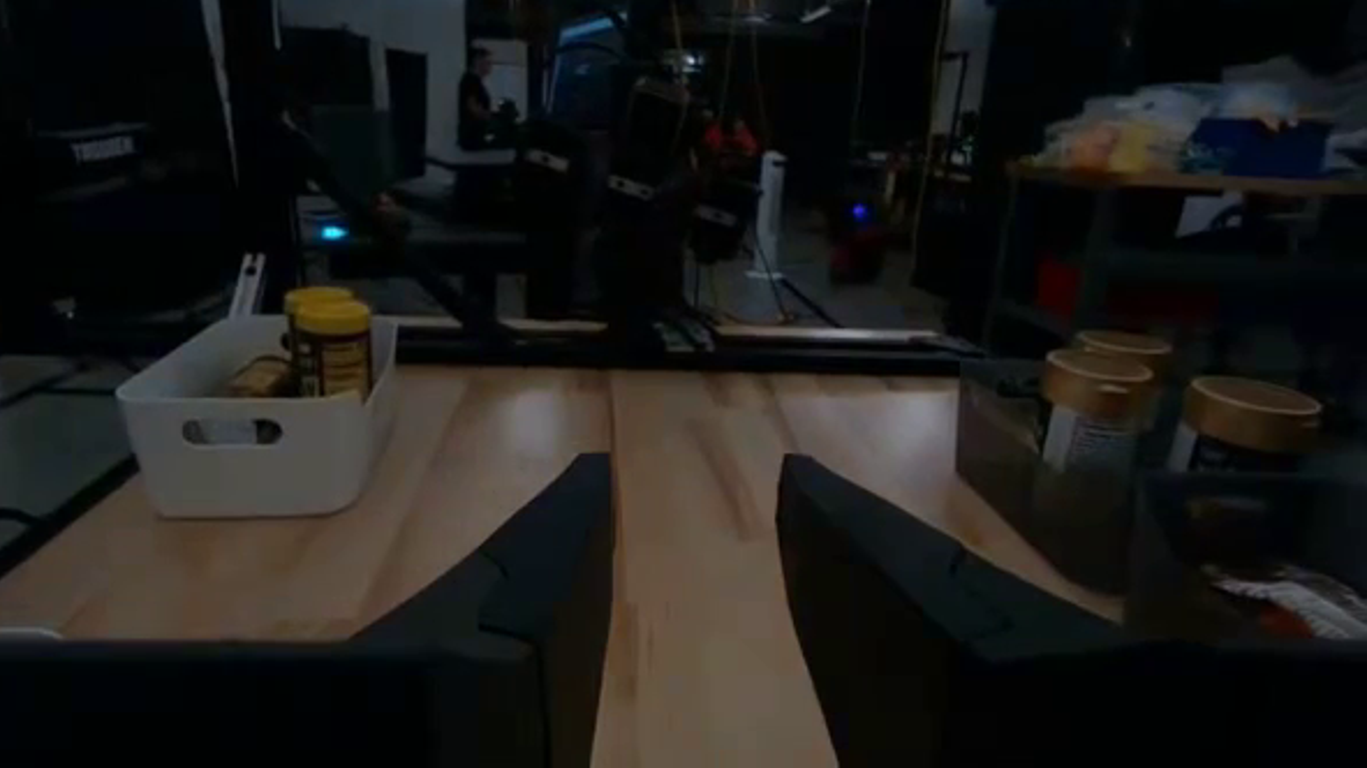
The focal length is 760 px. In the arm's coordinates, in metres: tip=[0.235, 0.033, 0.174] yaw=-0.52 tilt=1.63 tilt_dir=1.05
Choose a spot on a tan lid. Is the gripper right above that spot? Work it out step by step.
Tan lid: at (1252, 412)
Going straight down, the gripper lands: below the picture
Gap right in the picture: about 0.324 m
Gap up in the picture: about 0.274 m
Picture right, in the arm's axes = (cos(yaw), sin(yaw)) = (cos(-0.52), sin(-0.52)) = (0.868, -0.497)
Picture up, in the arm's axes = (-sin(yaw), cos(yaw)) = (0.497, 0.868)
Move = gap right * picture right + gap up * picture up = 0.324 * (0.868, -0.497) + 0.274 * (0.497, 0.868) = (0.417, 0.077) m
New position = tip + move = (0.235, 0.033) + (0.417, 0.077) = (0.652, 0.110) m
Length of the move = sqrt(0.417^2 + 0.077^2) = 0.424 m
Lined up (within 0.02 m)? 0.424 >= 0.02, so no
